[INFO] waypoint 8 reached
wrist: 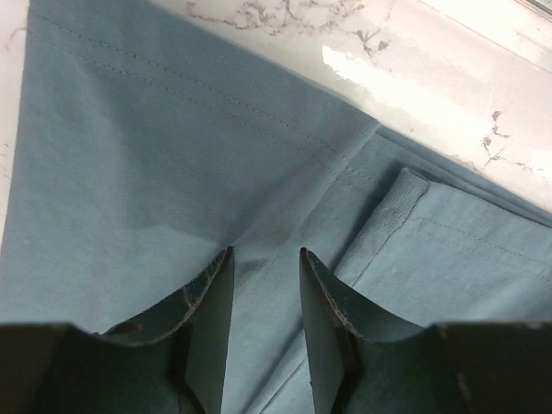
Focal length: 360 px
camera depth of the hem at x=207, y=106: 13.3 cm
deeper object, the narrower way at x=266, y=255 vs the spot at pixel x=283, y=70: the narrower way at x=266, y=255
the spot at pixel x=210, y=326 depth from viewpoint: 9.3 cm
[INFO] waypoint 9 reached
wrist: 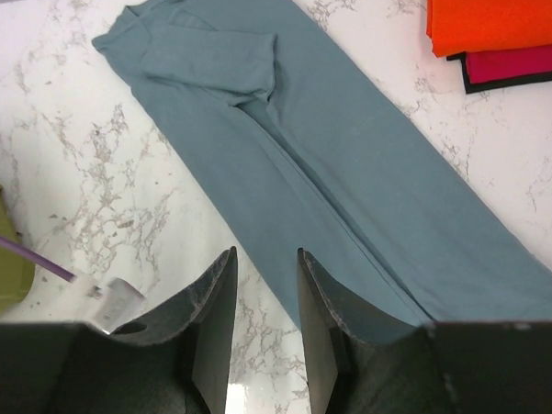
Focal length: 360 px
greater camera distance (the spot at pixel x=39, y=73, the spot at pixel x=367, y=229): the spot at pixel x=39, y=73
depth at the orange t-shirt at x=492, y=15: 37.5 cm
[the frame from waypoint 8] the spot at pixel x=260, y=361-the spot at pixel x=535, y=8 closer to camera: the spot at pixel x=535, y=8
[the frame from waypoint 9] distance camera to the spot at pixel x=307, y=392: 39.7 cm
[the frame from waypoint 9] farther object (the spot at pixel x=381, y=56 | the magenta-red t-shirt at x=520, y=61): the spot at pixel x=381, y=56
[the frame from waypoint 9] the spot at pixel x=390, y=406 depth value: 4.6 cm
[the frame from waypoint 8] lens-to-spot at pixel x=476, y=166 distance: 14.4 cm
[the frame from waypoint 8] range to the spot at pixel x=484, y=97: 13.1 cm
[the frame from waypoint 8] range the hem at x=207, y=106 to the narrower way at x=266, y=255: 6.9 cm
